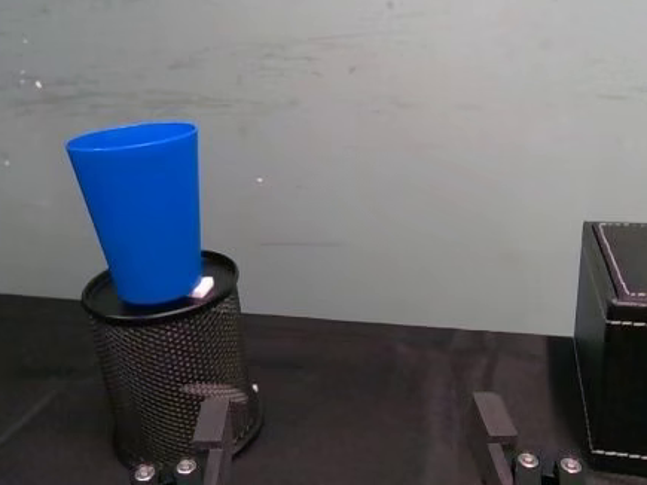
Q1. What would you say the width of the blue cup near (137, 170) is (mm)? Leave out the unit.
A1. 49

